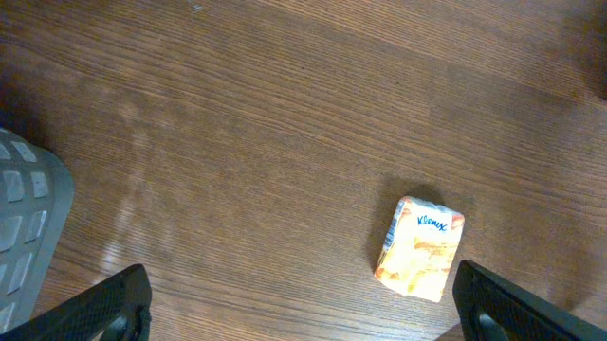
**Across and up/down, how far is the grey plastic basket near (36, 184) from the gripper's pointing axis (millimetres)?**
Aligning the claw with the grey plastic basket near (36, 184) in the tool frame takes 180 millimetres to the left and 26 millimetres down.

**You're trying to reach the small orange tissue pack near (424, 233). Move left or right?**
Confirmed: right.

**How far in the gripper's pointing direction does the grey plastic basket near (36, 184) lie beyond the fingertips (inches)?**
4.3 inches from the fingertips.

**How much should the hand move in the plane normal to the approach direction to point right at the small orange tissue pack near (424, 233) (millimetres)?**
Move 98 millimetres to the right and 84 millimetres down.

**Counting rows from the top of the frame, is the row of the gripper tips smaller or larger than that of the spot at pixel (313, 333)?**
The row number is smaller for the gripper tips.

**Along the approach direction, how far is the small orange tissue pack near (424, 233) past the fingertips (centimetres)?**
13.2 centimetres forward.

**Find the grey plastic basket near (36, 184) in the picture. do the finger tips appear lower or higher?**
In the picture, the finger tips appear lower than the grey plastic basket near (36, 184).

